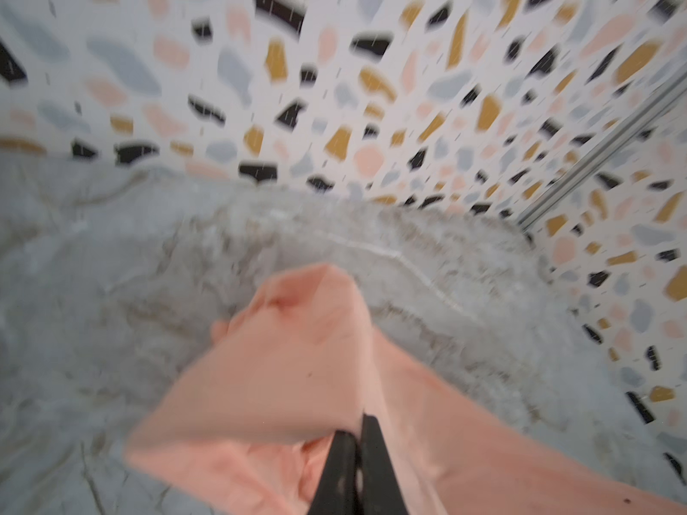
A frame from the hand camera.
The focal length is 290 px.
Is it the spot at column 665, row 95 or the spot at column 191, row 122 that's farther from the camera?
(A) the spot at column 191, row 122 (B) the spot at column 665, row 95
B

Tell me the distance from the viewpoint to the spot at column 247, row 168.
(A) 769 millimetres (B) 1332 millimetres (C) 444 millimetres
C

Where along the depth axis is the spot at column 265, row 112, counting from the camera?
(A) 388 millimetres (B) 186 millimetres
A

